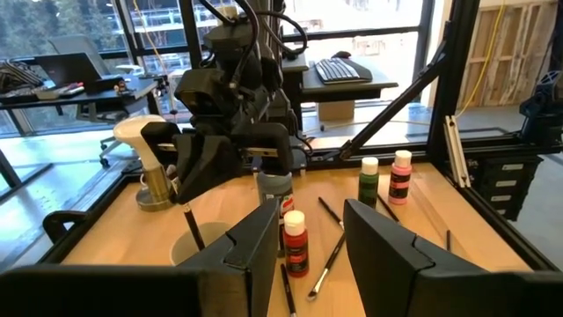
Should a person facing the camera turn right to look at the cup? yes
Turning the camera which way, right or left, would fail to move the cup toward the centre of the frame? right
